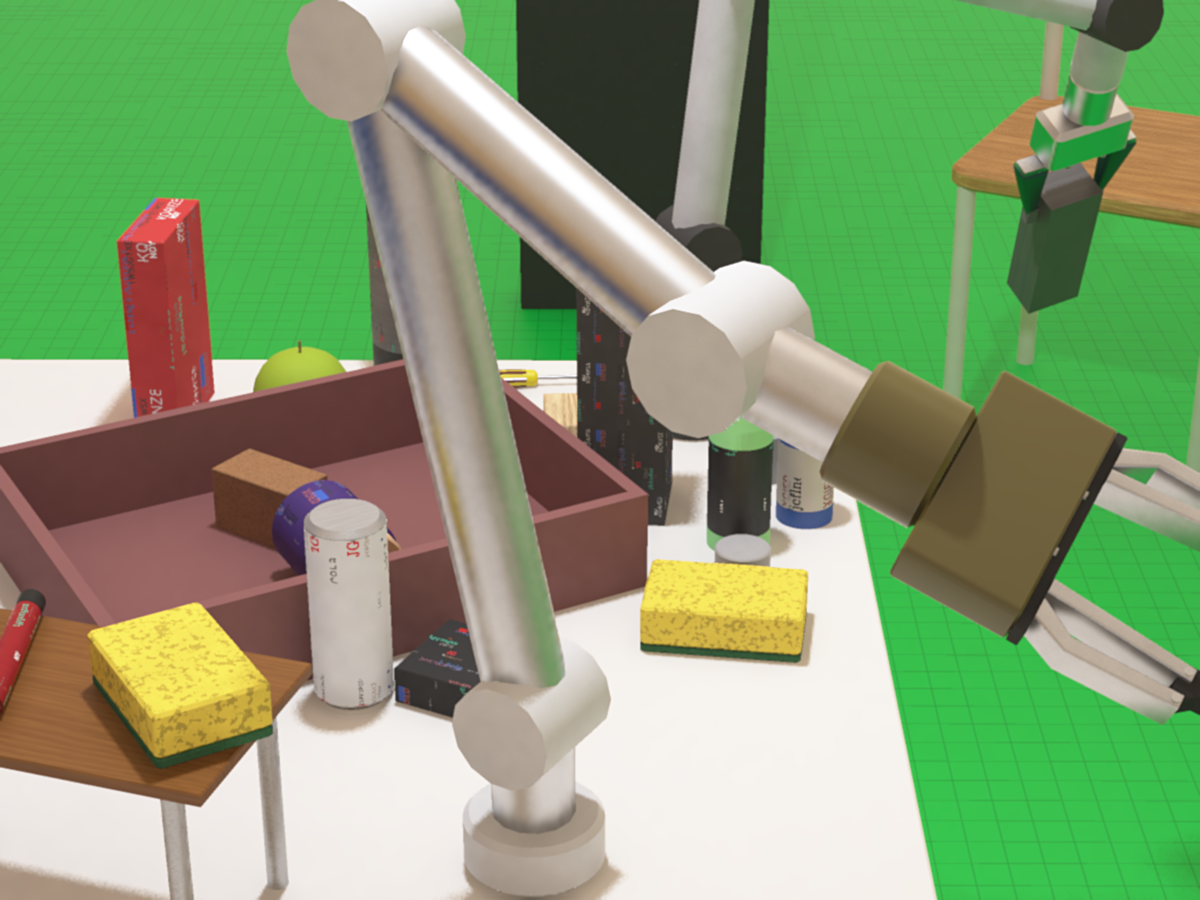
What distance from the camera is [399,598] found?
1583mm

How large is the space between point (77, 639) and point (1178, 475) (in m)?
0.626

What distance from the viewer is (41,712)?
126.3 cm

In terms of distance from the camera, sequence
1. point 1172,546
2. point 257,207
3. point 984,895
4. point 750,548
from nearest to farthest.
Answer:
point 750,548
point 984,895
point 1172,546
point 257,207

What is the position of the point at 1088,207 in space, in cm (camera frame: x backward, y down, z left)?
(-198.2, -20.7, -41.6)

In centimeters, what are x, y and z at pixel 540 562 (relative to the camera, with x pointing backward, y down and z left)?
(-131.2, 6.3, 3.4)

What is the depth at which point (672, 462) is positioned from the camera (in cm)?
182.5

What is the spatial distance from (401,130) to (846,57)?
4.398m

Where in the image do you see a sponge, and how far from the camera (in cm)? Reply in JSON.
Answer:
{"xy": [180, 685], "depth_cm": 122.5}

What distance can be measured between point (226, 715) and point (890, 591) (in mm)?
2074

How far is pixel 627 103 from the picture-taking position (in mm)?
3937

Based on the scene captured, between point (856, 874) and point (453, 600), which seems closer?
point (856, 874)

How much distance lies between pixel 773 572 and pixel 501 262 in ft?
8.953

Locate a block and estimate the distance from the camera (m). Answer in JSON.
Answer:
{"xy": [1055, 240], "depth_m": 2.000}

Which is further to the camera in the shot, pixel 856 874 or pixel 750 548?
pixel 750 548

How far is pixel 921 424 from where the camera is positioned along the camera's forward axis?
1073 millimetres

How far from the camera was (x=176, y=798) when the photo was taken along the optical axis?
1.197 meters

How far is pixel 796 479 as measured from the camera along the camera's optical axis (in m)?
1.749

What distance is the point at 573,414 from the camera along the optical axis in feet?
6.233
